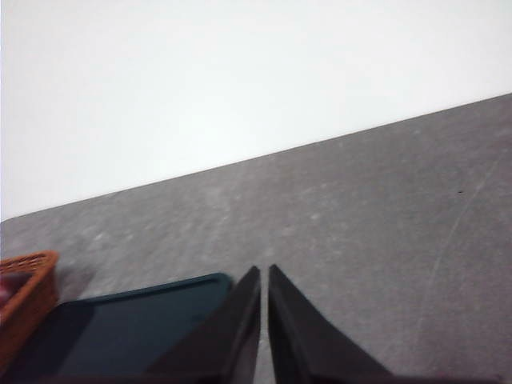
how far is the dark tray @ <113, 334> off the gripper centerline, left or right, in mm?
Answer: 175 millimetres to the left, approximately.
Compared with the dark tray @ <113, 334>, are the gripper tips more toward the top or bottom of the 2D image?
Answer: The gripper tips are nearer the top of the 2D image than the dark tray @ <113, 334>.
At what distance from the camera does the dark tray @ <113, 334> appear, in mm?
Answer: It's about 423 millimetres away.
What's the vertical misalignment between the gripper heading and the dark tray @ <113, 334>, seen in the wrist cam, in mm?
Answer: That's 237 millimetres down, gripper frame.
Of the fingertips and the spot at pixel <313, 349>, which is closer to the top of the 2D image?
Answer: The fingertips are nearer the top of the 2D image than the spot at pixel <313, 349>.
